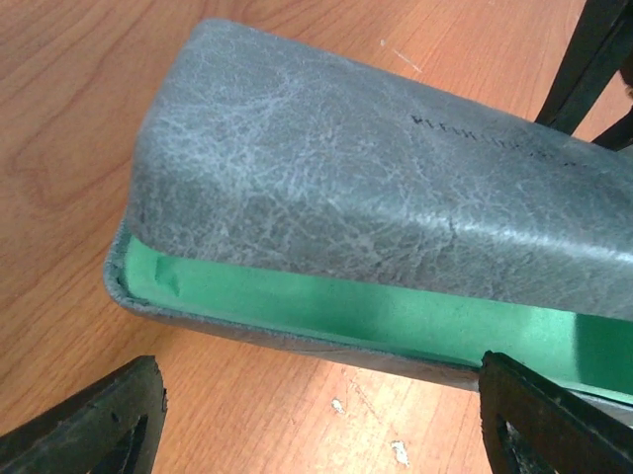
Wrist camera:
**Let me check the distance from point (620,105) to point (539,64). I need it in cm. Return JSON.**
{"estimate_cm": 12.4}

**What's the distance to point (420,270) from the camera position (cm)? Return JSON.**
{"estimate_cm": 6.9}

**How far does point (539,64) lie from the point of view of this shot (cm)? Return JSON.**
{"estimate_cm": 33.2}

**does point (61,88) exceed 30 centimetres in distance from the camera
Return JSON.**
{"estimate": false}

